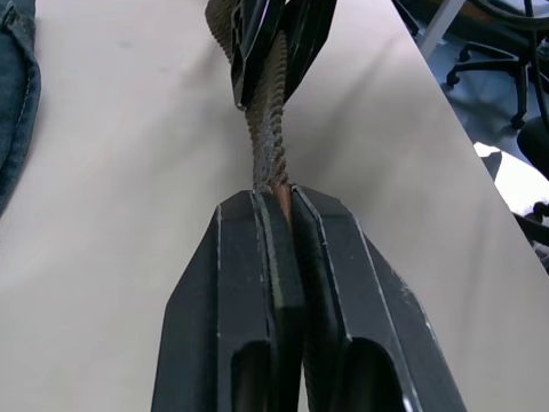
The straight-line distance between the surface at column 439, row 121 and the surface at column 219, row 229 is 27.0 centimeters.
Measured from the camera, the surface at column 47, row 58 is 23.3 centimeters away.
The camera sees the surface at column 478, row 177 at a depth of 27.3 centimeters.
In this photo, of the surface at column 439, row 121 and the surface at column 219, row 229, the one closer to the camera is the surface at column 219, row 229.
